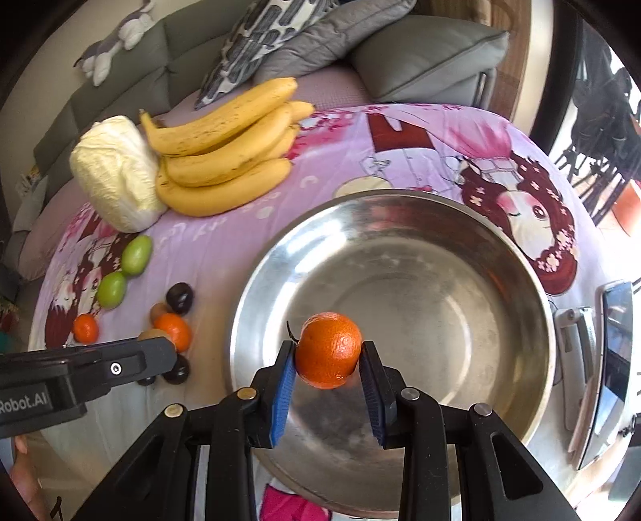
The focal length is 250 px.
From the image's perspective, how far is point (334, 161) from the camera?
0.880 feet

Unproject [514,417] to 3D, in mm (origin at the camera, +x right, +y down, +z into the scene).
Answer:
(135, 96, 116)

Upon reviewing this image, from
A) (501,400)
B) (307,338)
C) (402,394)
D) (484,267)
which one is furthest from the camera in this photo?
(484,267)

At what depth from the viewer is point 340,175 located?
25.3 centimetres

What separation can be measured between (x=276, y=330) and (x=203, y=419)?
115 millimetres

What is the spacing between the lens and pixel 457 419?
69mm

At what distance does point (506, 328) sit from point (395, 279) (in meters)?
0.103

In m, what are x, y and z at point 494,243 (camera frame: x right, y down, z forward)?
(0.136, -0.031, 0.162)

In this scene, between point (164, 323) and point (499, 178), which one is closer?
point (164, 323)

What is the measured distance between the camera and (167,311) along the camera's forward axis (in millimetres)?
201

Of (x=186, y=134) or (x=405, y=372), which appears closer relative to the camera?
(x=405, y=372)

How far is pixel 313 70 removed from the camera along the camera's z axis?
40.8 cm

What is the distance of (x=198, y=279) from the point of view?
22.3 centimetres

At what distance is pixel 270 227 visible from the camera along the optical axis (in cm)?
22.9

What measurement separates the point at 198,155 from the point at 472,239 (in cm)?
29.5

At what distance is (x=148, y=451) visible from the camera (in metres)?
0.047

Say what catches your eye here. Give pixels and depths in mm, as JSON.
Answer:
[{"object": "small orange tangerine", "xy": [329, 351], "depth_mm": 104}, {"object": "round steel bowl", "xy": [521, 257], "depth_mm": 147}]

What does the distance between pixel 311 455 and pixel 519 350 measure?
171mm
